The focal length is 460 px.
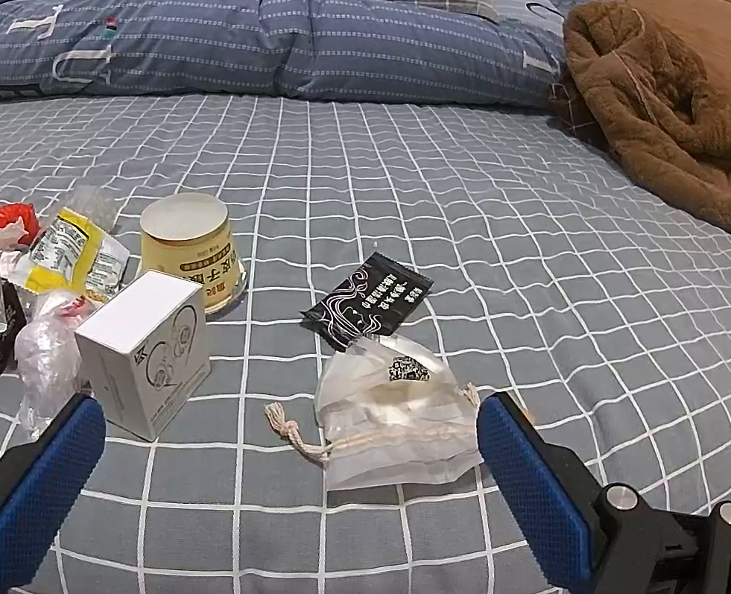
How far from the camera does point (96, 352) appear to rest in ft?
0.66

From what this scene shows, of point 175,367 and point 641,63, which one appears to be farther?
point 641,63

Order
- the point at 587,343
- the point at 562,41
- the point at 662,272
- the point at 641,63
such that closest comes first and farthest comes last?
the point at 587,343 < the point at 662,272 < the point at 641,63 < the point at 562,41

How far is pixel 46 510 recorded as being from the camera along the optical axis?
2.68 inches

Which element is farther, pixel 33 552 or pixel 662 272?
pixel 662 272

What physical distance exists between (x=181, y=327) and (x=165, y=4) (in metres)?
0.78

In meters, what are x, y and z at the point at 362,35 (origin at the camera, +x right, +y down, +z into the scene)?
(0.009, -0.488, 0.765)

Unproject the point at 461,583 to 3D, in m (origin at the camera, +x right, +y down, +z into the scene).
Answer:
(0.059, 0.157, 0.216)

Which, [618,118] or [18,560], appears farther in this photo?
[618,118]

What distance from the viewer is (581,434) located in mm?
285

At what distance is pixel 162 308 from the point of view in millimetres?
226

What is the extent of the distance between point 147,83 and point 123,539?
84.4 centimetres

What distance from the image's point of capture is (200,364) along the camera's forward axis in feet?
0.89

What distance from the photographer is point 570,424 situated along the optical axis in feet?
0.96

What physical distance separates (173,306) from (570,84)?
92.9cm

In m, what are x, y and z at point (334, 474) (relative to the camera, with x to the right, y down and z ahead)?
(-0.014, 0.092, 0.227)

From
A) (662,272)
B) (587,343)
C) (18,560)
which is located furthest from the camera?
(662,272)

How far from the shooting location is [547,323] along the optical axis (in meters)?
0.37

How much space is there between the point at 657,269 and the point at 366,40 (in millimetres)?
640

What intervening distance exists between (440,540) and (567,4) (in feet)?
4.45

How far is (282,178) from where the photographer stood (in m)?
0.53

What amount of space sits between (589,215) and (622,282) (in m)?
0.14

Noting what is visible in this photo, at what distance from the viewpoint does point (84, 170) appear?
0.50 metres
